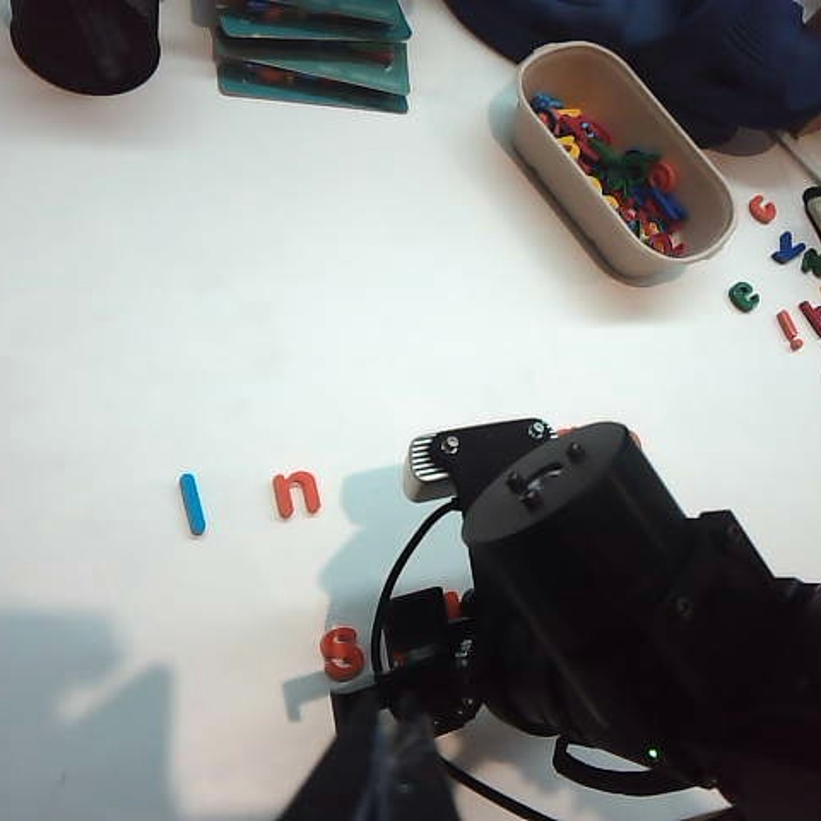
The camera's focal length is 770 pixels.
- Please find the distance between the thin blue bar-shaped magnet seen at (187, 483) and the gripper's fingertips. A rough figure will do.
- It's 13 inches.
